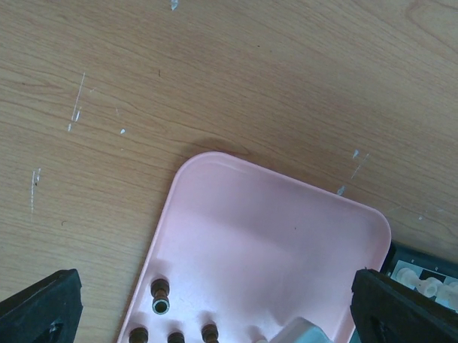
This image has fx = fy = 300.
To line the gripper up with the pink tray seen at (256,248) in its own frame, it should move 3.7 cm to the right and 9.9 cm down.
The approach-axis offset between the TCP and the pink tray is 14.9 cm.
